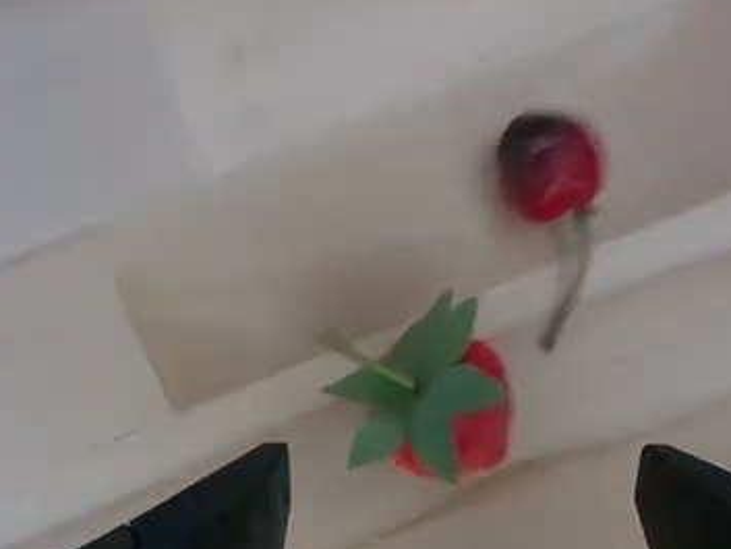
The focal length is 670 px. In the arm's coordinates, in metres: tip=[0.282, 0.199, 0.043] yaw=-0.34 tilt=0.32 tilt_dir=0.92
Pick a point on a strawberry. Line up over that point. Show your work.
Strawberry: at (440, 402)
Going straight down, the gripper lands at: (424, 449)
Error right in the image ≈ 0.003 m
Error up in the image ≈ 0.010 m
Image right, in the arm's axes = (cos(yaw), sin(yaw)) = (cos(-0.34), sin(-0.34)) = (0.943, -0.333)
Image up, in the arm's axes = (-sin(yaw), cos(yaw)) = (0.333, 0.943)
Move = error right · image right + error up · image up = 0.003 · (0.943, -0.333) + 0.010 · (0.333, 0.943) = (0.006, 0.008) m
Target = tip + move = (0.282, 0.199) + (0.006, 0.008) = (0.288, 0.207) m
Length of the move = √(0.006² + 0.008²) = 0.010 m
Lined up before moving (within 0.02 m)? 0.010 < 0.02, so yes
